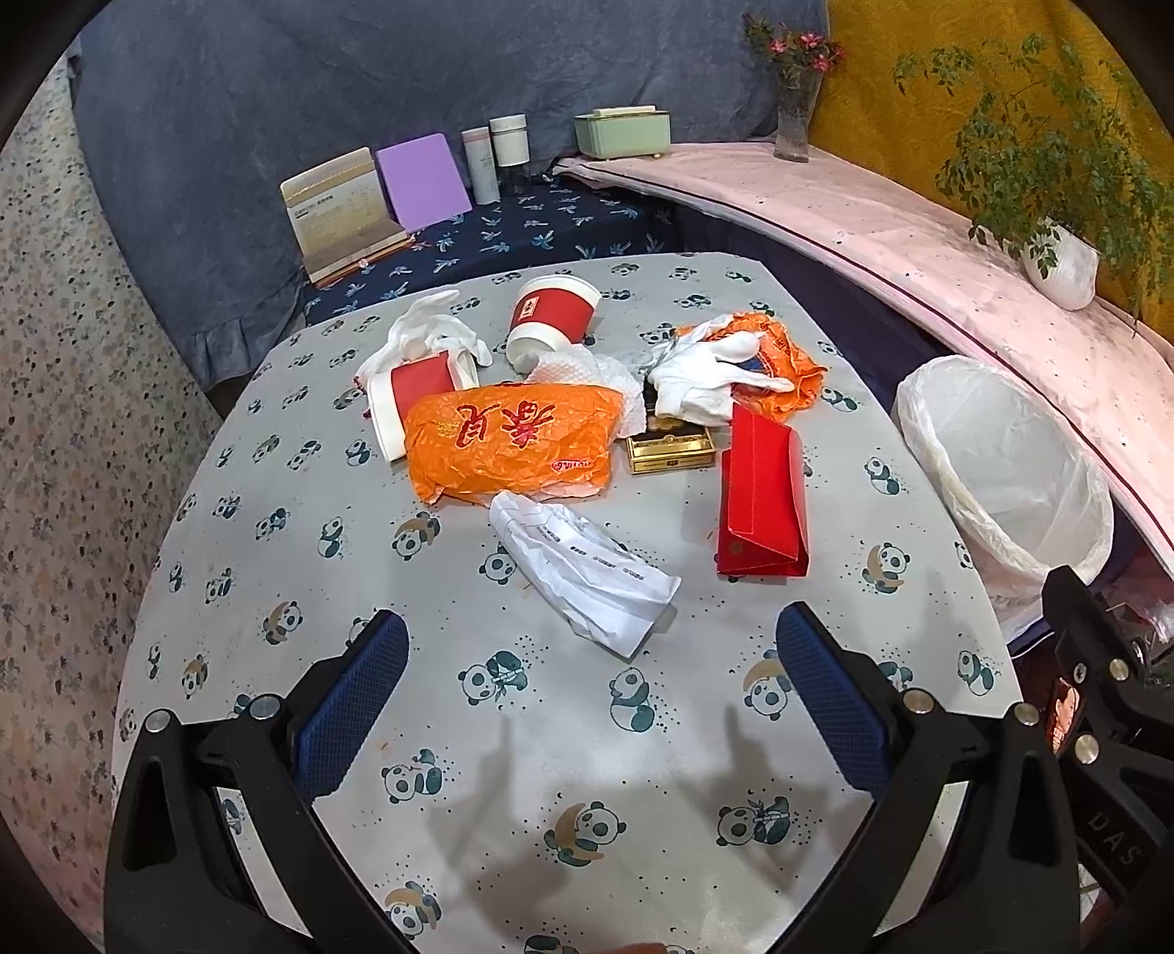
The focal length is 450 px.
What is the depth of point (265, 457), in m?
0.352
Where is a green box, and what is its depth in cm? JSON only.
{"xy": [624, 133], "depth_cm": 75.9}
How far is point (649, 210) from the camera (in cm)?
75.5
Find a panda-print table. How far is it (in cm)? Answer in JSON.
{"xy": [514, 734], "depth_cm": 19.3}
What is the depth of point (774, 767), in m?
0.168
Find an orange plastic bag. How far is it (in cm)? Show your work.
Location: (507, 441)
Opposite edges: (405, 449), (615, 436)
Apparent span = √((615 − 405)² + (449 − 436)²) = 210 px
Actual span ≈ 14.0 cm
Depth = focal length × actual span ÷ apparent span = 450 × 14.0 ÷ 210 = 30.0 cm
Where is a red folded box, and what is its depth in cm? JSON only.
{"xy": [764, 500], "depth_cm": 22.1}
